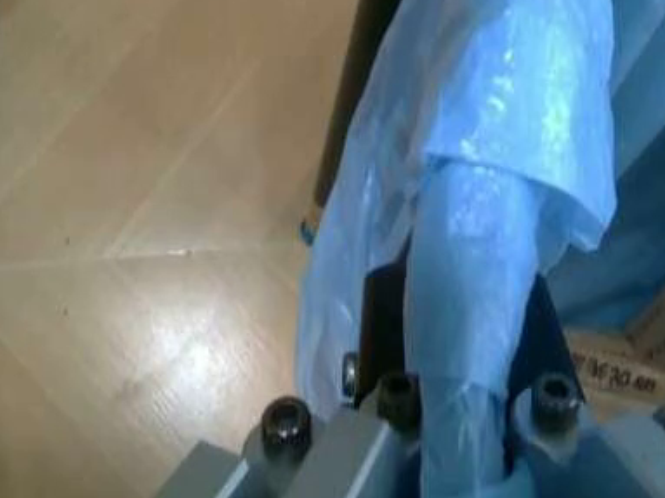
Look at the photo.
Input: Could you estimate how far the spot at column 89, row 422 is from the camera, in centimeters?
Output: 76.4
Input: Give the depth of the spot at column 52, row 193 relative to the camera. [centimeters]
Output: 80.8
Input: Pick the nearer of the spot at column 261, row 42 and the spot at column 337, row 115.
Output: spot at column 337, row 115
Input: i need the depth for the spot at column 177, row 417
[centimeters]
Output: 77.4
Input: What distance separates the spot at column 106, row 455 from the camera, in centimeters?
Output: 75.9
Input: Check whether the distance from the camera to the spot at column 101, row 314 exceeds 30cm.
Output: Yes.
